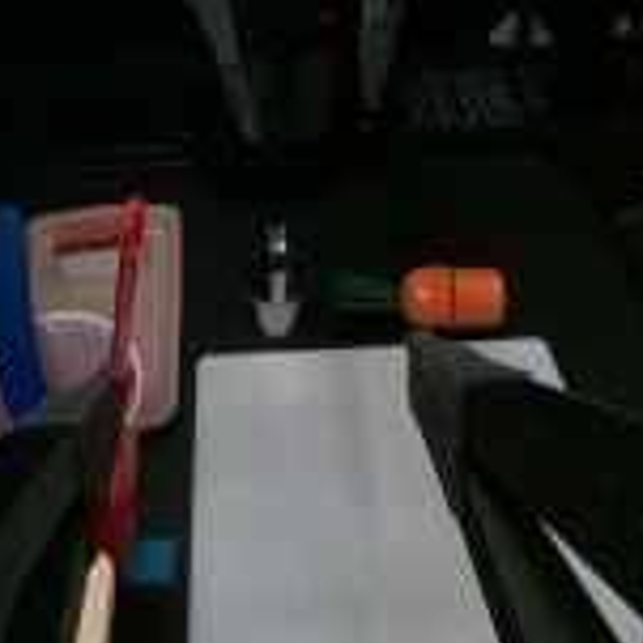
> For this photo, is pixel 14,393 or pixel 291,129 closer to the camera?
pixel 14,393
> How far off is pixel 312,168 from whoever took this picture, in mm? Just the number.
620
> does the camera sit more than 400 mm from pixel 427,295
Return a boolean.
true
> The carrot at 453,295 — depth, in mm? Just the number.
512
